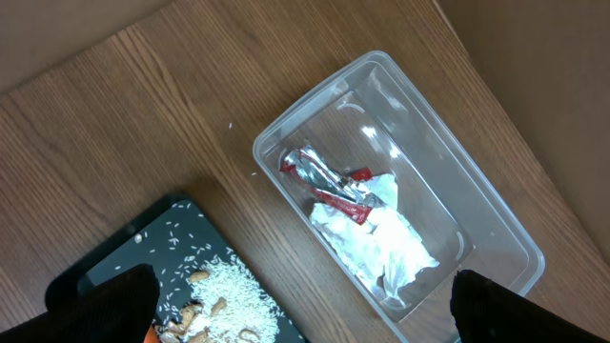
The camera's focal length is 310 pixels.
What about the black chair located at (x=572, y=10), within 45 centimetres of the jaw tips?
Not visible.
